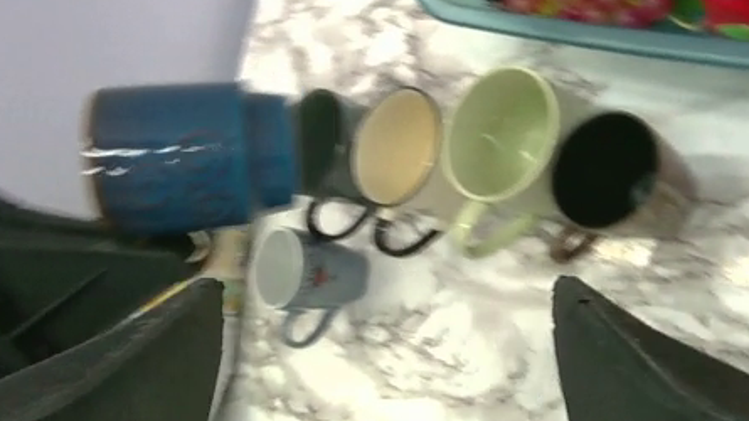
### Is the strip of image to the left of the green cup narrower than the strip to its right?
no

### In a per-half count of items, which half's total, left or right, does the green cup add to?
right

